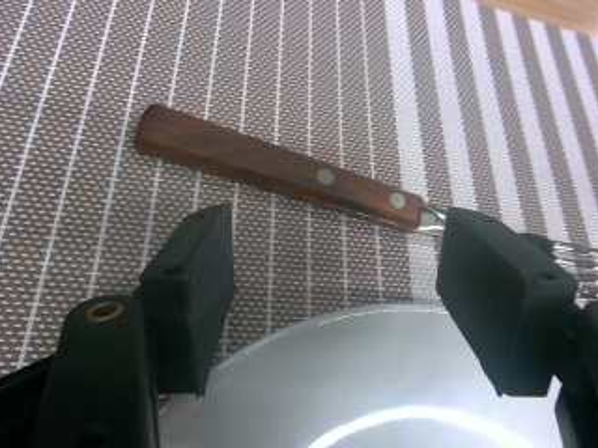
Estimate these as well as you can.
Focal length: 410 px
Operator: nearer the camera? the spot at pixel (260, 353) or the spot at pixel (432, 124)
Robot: spot at pixel (260, 353)
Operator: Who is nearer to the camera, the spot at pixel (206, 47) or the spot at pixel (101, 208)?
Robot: spot at pixel (101, 208)
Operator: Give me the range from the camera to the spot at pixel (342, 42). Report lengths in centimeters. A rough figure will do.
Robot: 18
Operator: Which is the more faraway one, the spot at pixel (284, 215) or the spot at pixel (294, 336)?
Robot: spot at pixel (284, 215)
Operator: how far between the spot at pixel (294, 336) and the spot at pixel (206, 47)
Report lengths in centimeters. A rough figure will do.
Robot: 11
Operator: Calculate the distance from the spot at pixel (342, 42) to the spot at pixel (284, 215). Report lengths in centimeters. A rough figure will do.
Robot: 9
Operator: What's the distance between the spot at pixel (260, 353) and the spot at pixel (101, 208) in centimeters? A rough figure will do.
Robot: 7
